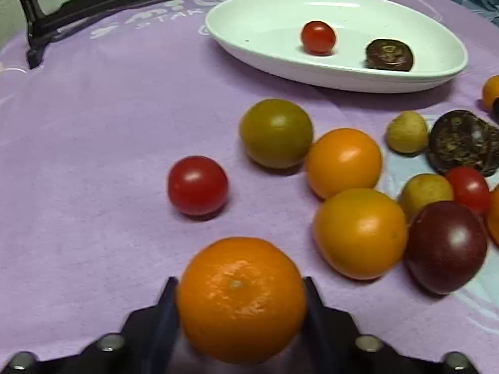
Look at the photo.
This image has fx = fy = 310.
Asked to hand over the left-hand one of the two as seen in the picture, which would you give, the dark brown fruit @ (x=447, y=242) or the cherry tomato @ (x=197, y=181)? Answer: the cherry tomato
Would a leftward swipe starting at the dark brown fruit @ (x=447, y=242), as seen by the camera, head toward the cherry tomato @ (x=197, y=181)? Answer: yes
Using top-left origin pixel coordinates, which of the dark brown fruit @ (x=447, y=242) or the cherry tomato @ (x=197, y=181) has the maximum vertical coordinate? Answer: the dark brown fruit
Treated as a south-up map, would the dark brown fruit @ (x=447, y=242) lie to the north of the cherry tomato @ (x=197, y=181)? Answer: yes
